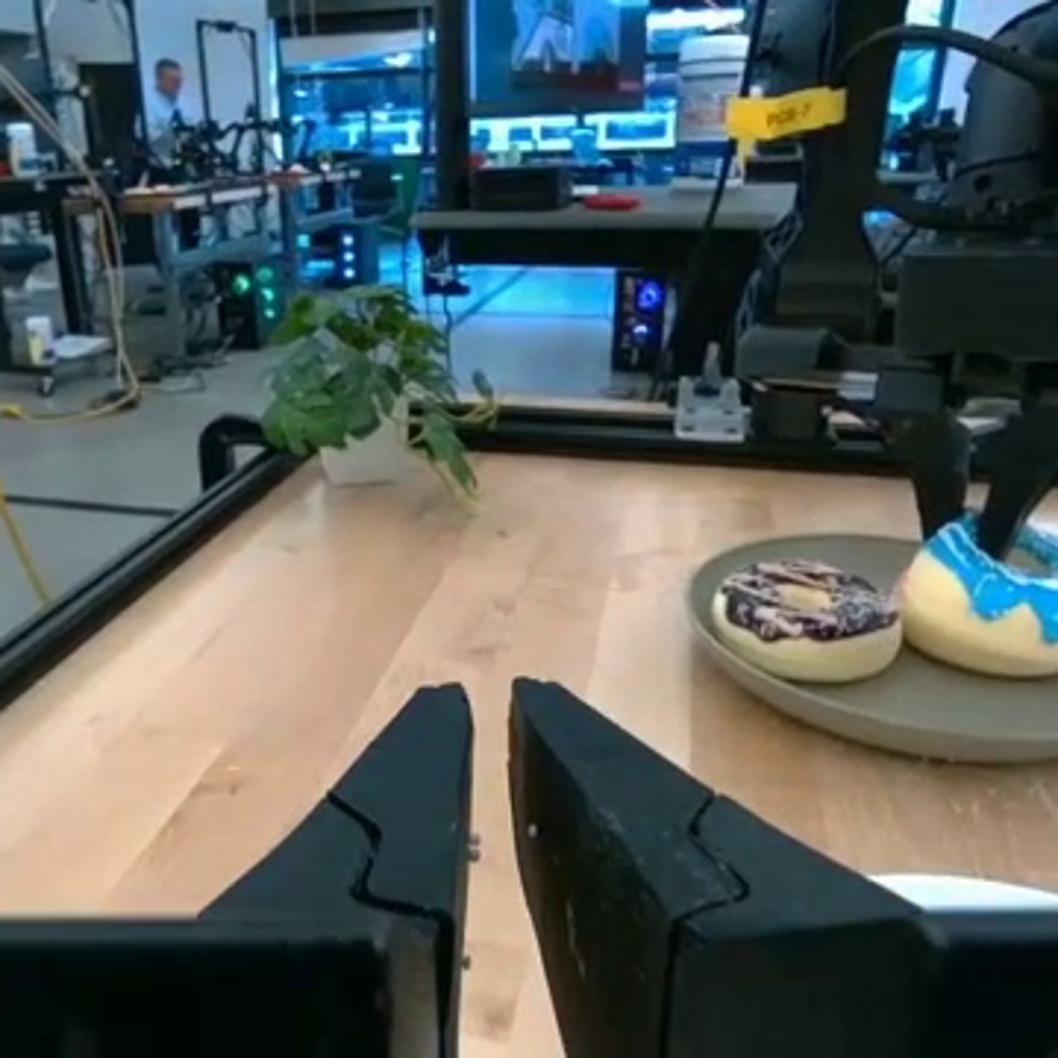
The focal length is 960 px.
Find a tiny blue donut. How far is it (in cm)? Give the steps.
Pixel: (1035, 615)
Edges: (1007, 674), (1037, 531)
Size in the image = √((1037 − 1007)² + (674 − 531)²) = 146 px
Physical size ≈ 5.8 cm
Depth = focal length × physical size ÷ size in the image = 960 × 5.8 ÷ 146 = 38.1 cm
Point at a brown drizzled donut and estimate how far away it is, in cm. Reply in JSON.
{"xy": [859, 612], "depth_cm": 40.8}
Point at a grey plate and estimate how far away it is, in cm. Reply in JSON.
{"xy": [930, 709], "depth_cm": 38.3}
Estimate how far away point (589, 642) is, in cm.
46.8
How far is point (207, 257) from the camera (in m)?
3.979
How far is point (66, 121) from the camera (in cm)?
372.7
